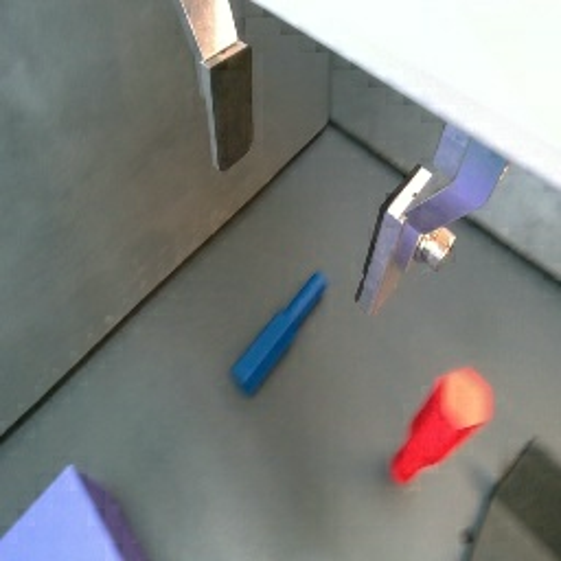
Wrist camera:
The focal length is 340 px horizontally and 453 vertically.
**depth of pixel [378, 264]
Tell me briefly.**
The camera sees pixel [378, 264] at a depth of 12 cm.

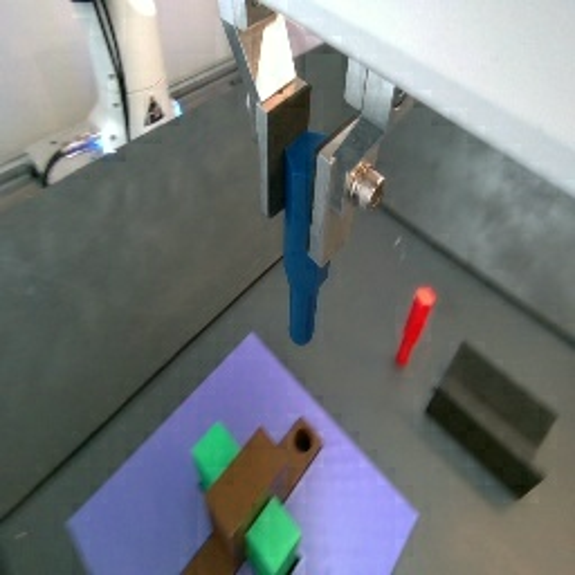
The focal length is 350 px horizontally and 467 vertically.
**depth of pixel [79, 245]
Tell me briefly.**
The camera sees pixel [79, 245] at a depth of 40 cm.

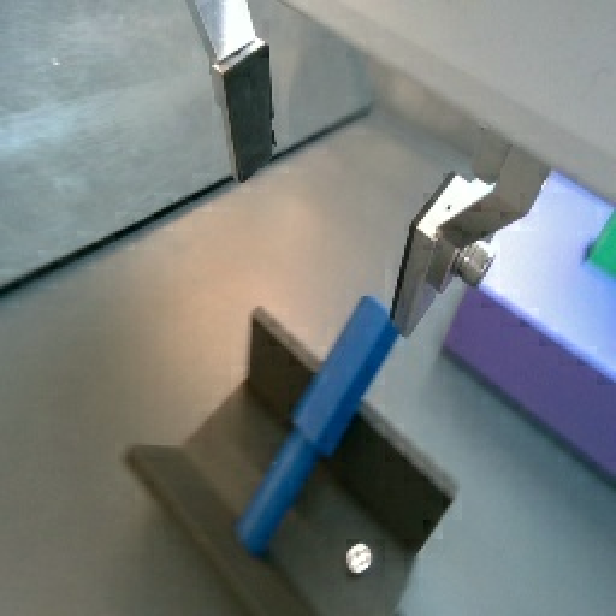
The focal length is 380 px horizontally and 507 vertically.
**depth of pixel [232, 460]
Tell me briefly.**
The camera sees pixel [232, 460] at a depth of 20 cm.

